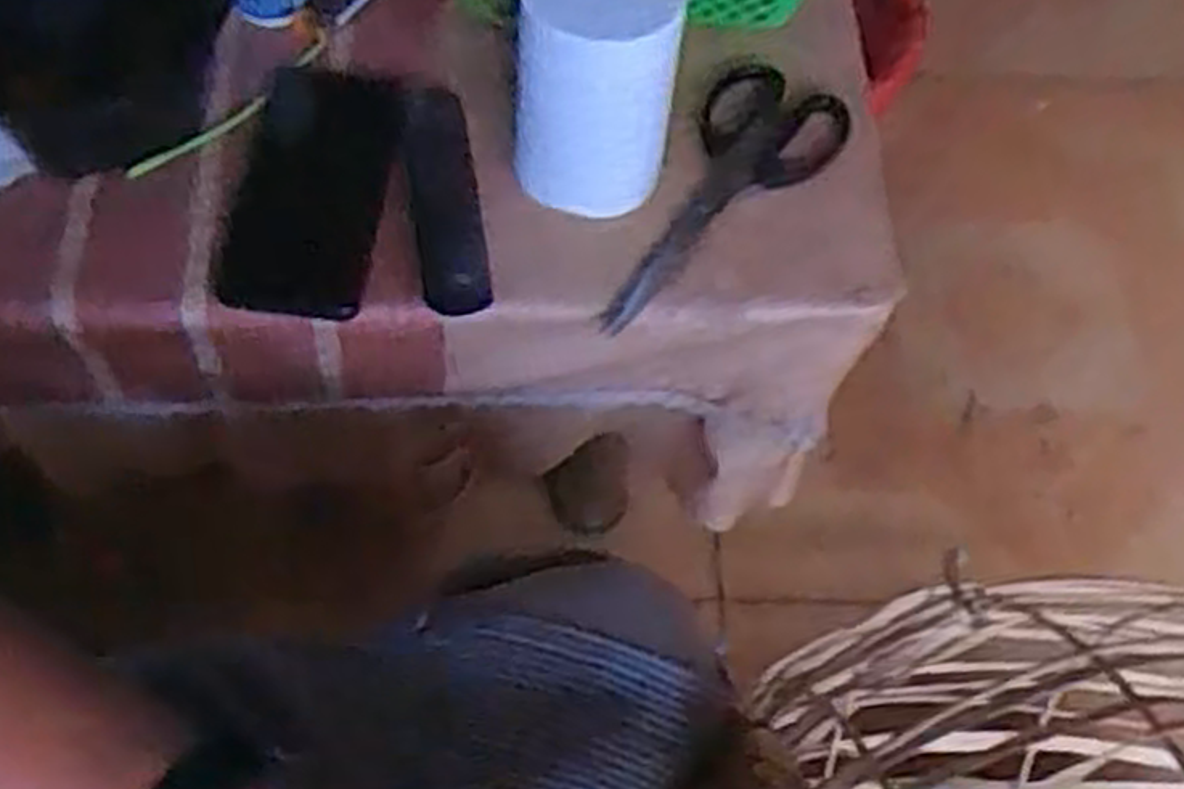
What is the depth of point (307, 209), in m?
0.670
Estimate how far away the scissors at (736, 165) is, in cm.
67.9
